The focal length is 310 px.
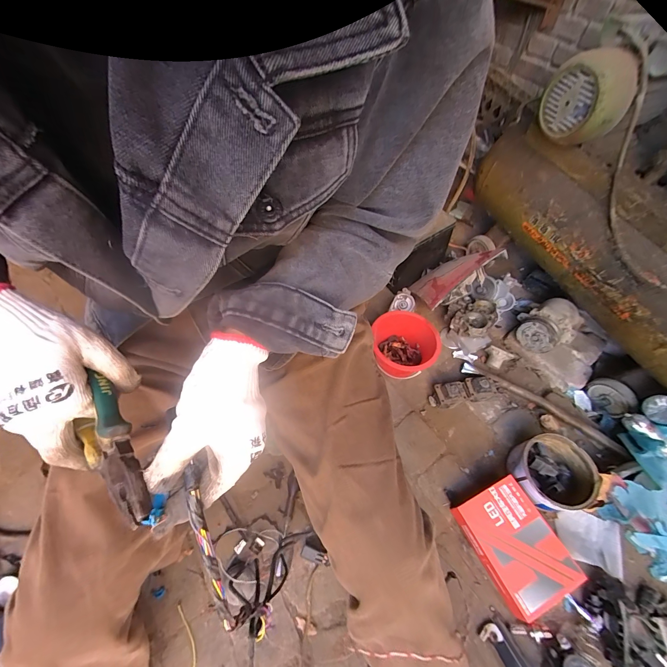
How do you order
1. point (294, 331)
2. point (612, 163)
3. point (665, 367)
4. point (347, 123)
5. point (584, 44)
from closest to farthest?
point (347, 123), point (294, 331), point (612, 163), point (665, 367), point (584, 44)

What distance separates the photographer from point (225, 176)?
0.160m

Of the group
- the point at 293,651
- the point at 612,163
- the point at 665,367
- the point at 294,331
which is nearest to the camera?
the point at 294,331

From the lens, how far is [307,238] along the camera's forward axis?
0.298 m

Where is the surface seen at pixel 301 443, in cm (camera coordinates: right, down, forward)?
(-4.1, 14.2, 40.3)

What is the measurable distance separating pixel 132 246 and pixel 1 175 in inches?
2.47

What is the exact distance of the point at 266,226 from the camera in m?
0.212

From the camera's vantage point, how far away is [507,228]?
0.934 meters

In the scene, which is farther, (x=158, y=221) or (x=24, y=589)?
(x=24, y=589)

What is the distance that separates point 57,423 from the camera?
26.1 centimetres

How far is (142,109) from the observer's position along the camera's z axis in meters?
0.135

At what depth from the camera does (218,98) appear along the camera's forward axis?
0.138 metres

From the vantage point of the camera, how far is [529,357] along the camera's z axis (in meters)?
0.907

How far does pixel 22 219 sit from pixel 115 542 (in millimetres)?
358

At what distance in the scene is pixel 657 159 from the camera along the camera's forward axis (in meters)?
0.603

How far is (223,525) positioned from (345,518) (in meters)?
0.484

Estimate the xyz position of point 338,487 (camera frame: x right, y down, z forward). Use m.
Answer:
(0.006, 0.176, 0.355)

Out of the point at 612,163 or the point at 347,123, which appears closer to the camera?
the point at 347,123

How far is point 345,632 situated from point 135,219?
0.783 meters

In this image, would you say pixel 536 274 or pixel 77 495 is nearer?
pixel 77 495

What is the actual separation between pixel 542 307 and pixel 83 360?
1.016 meters

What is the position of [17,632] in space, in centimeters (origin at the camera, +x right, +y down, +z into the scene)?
(-31.2, 29.5, 30.7)

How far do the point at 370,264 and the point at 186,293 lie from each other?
17.7cm
